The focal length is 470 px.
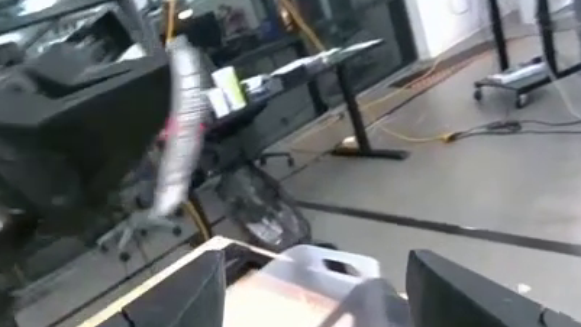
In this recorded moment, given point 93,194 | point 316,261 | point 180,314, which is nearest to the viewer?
point 180,314

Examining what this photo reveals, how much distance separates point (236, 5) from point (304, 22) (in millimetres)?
757

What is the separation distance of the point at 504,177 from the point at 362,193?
2.853ft

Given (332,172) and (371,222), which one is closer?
(371,222)

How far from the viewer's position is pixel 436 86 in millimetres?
4862

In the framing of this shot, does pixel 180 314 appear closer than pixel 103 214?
Yes

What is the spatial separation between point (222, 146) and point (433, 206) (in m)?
1.790

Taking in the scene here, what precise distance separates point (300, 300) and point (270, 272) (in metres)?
0.061

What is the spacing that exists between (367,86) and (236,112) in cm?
298.6

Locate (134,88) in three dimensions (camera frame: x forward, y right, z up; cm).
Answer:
(16.0, -5.4, 2.5)

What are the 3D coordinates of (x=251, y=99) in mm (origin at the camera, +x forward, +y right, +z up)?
(2822, -235, 381)

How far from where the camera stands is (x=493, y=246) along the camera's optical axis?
211.2 centimetres

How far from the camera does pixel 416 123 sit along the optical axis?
13.157 feet

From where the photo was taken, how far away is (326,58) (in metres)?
3.263

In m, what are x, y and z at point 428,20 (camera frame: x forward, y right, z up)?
(5.354, 1.528, 1.584)

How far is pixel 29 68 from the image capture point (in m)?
0.195

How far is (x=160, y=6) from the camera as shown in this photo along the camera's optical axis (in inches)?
173.39

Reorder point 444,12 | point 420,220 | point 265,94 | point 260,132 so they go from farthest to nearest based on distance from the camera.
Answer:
1. point 444,12
2. point 260,132
3. point 265,94
4. point 420,220

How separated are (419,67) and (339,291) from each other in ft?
17.478

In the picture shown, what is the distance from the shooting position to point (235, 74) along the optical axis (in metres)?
2.699

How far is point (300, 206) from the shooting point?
3.276 meters

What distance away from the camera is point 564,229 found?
2.043 meters

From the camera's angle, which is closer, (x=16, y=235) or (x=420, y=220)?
(x=16, y=235)
